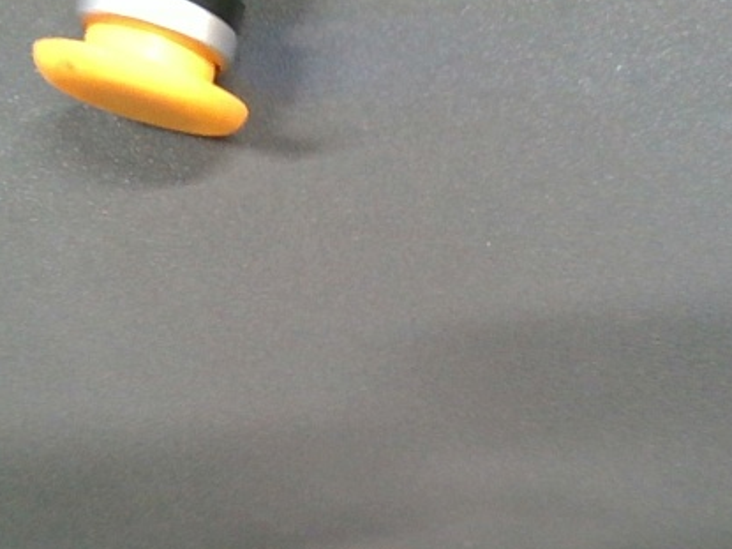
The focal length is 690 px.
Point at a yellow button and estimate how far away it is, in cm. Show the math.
Pixel: (133, 67)
Edge pixels: (43, 39), (246, 106)
Size in pixels = √((246 - 43)² + (106 - 39)²) = 214 px
Real size ≈ 3.6 cm
Depth = focal length × real size / size in pixels = 690 × 3.6 / 214 = 11.6 cm
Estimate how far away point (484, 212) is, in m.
0.15
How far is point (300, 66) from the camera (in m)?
0.14
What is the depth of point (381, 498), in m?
0.16
